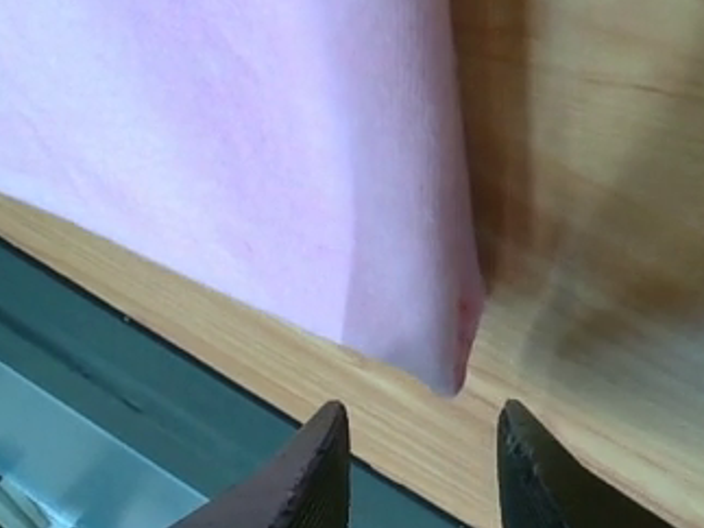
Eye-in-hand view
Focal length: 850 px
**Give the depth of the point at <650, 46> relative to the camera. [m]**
Looking through the camera, the point at <650, 46> is about 0.089 m away.

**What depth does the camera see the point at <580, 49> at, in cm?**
From the lens, the point at <580, 49> is about 9.5 cm away.

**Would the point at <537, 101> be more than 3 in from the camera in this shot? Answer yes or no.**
Yes.

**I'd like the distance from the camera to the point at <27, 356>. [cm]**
From the viewpoint of this photo, the point at <27, 356> is 34.8 cm away.

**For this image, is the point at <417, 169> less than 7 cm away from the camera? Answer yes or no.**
No.

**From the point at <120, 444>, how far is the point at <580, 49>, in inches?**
Taking depth into account, the point at <120, 444> and the point at <580, 49> are 12.6 in apart.

